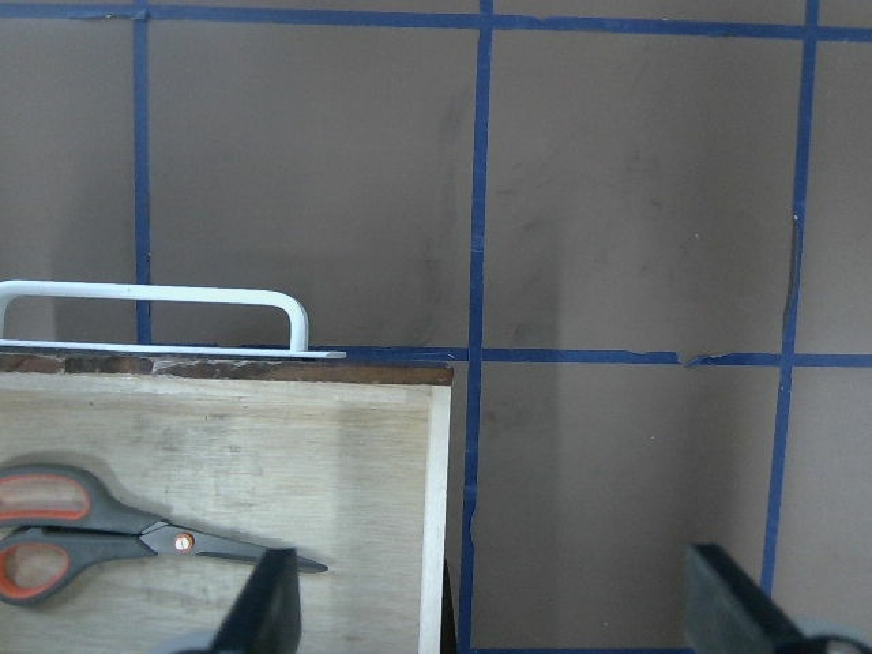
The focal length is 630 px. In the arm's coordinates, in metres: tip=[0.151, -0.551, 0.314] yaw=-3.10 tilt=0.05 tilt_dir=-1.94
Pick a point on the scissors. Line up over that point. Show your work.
Scissors: pixel (74, 527)
Going straight down, the gripper lands at: (448, 383)
Gap right in the picture ≈ -0.216 m
Gap up in the picture ≈ -0.061 m
Picture right, in the arm's axes = (cos(yaw), sin(yaw)) = (cos(-3.10), sin(-3.10)) = (-0.999, -0.042)
Picture up, in the arm's axes = (-sin(yaw), cos(yaw)) = (0.042, -0.999)
Move = gap right × picture right + gap up × picture up = -0.216 × (-0.999, -0.042) + (-0.061) × (0.042, -0.999) = (0.213, 0.070) m
Goal = tip + move = (0.151, -0.551) + (0.213, 0.070) = (0.364, -0.481) m
Distance to move = √(0.213² + 0.070²) = 0.224 m
Lined up to begin with (within 0.02 m)? 0.224 ≥ 0.02, so no
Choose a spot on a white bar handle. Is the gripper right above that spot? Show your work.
White bar handle: pixel (14, 289)
Going straight down, the gripper lands at: (448, 383)
Gap right in the picture ≈ -0.224 m
Gap up in the picture ≈ 0.073 m
Picture right, in the arm's axes = (cos(yaw), sin(yaw)) = (cos(-3.10), sin(-3.10)) = (-0.999, -0.042)
Picture up, in the arm's axes = (-sin(yaw), cos(yaw)) = (0.042, -0.999)
Move = gap right × picture right + gap up × picture up = -0.224 × (-0.999, -0.042) + 0.073 × (0.042, -0.999) = (0.227, -0.064) m
Goal = tip + move = (0.151, -0.551) + (0.227, -0.064) = (0.378, -0.615) m
Distance to move = √(0.227² + (-0.064)²) = 0.236 m
Lined up (within 0.02 m)? 0.236 ≥ 0.02, so no
